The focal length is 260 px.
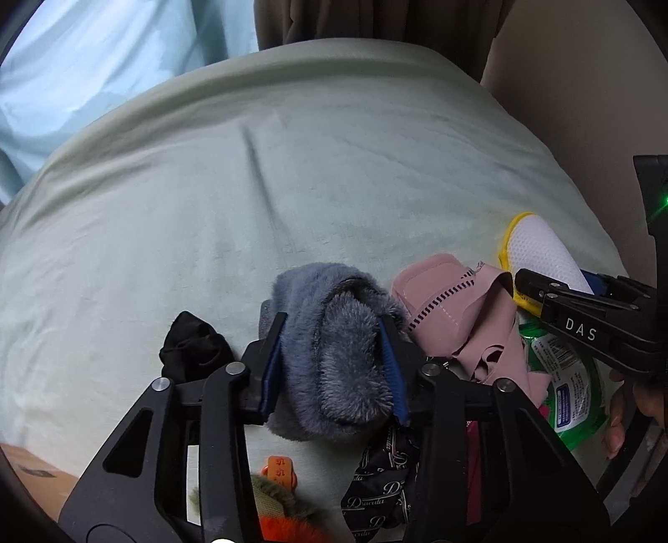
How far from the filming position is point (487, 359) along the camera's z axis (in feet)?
0.37

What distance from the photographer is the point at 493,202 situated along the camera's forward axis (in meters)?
0.21

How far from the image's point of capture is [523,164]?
23.7cm

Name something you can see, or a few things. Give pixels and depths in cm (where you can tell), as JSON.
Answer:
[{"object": "pink garment", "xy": [467, 317], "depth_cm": 12.5}, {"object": "pale green bed", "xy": [292, 188], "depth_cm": 20.7}, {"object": "black cloth", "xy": [192, 351], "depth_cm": 12.7}, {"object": "black patterned fabric", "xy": [380, 492]}, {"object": "green packet", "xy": [572, 393]}, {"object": "orange furry toy", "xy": [287, 523]}]

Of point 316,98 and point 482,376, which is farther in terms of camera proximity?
point 316,98

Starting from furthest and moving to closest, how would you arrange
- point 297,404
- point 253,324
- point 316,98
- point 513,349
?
point 316,98 > point 253,324 > point 513,349 > point 297,404

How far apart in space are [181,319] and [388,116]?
0.28m

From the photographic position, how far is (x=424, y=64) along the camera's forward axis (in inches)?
12.22

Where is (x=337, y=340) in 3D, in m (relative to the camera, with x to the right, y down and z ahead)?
(0.001, 0.032, 0.097)

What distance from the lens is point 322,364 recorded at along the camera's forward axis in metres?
0.09

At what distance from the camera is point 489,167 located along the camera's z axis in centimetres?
22.8

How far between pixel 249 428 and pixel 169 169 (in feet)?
0.84

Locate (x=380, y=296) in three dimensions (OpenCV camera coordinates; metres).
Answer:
(0.022, 0.018, 0.118)

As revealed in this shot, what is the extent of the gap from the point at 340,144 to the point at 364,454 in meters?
0.25

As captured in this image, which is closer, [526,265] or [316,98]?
[526,265]

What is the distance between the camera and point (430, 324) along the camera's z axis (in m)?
0.14

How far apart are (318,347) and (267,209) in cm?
13.5

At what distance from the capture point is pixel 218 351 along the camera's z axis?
0.428ft
